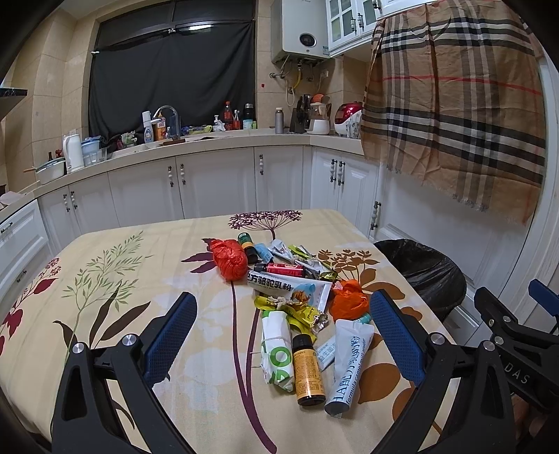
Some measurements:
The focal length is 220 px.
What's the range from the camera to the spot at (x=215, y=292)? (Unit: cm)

28cm.

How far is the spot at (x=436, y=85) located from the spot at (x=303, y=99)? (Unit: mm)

1239mm.

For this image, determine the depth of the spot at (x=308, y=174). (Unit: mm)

1289mm.

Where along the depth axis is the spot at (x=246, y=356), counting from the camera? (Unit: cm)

19cm.

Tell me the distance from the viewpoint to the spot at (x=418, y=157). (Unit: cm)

48cm.

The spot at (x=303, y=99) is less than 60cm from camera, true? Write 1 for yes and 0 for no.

0

